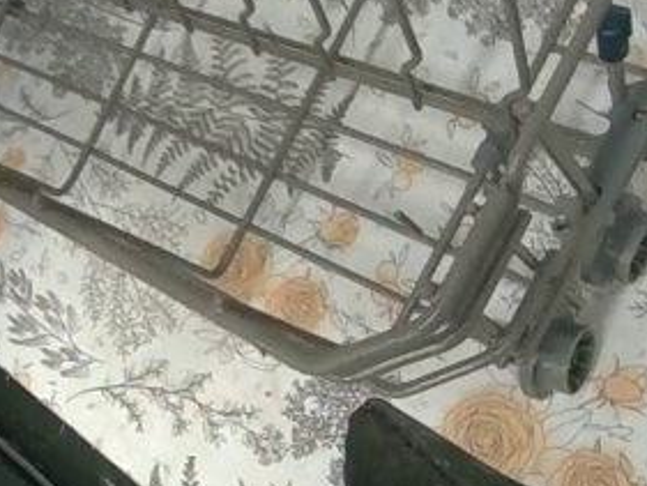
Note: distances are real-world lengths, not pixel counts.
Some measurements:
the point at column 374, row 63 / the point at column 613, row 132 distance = 166mm
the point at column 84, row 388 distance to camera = 506mm
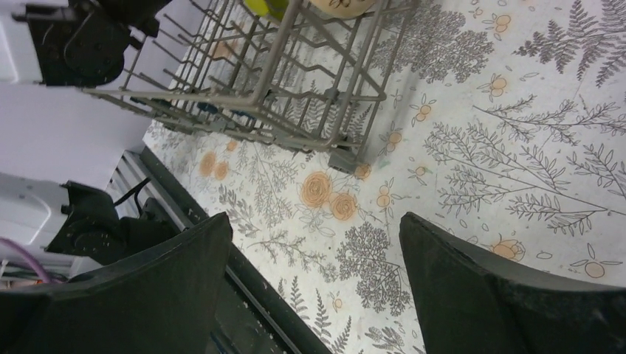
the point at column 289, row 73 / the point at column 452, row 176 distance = 258mm
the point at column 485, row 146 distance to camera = 251mm
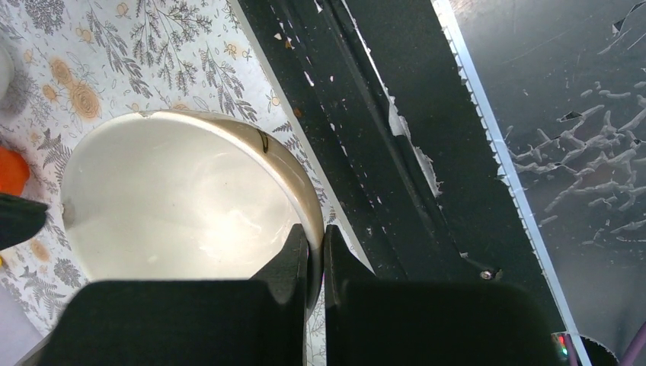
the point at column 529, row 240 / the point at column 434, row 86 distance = 160mm
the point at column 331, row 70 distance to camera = 289mm
